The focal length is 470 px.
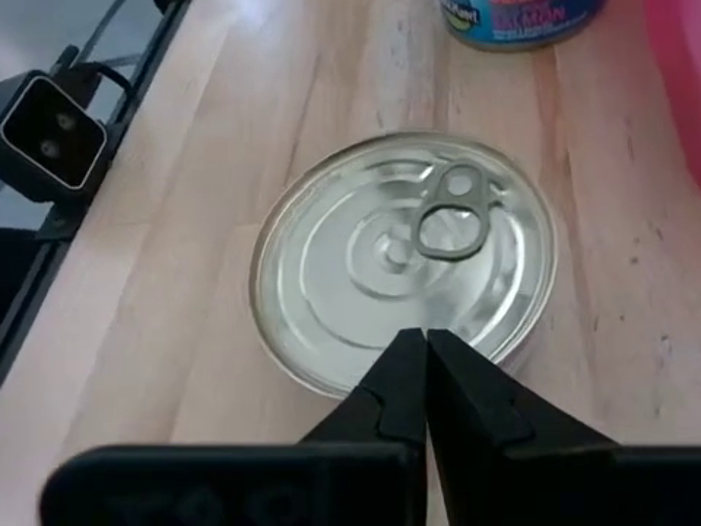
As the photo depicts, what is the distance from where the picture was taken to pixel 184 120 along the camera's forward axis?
0.345m

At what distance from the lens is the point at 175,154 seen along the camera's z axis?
328mm

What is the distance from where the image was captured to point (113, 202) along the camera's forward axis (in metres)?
0.324

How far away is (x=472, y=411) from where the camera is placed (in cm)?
6.6

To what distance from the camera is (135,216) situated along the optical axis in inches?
12.21

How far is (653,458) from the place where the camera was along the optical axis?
3.2 cm

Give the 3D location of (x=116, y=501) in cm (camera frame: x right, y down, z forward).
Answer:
(-1.8, 1.8, 3.6)

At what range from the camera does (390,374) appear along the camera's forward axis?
78mm

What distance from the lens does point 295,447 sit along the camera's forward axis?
0.035 meters

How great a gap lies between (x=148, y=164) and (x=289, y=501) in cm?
33.6

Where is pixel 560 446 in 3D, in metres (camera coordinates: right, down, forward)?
(0.025, 0.022, 0.054)

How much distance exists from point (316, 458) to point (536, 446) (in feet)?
0.107

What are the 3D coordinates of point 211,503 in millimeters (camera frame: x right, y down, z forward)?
(-10, 18, 36)

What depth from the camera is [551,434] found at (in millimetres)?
58
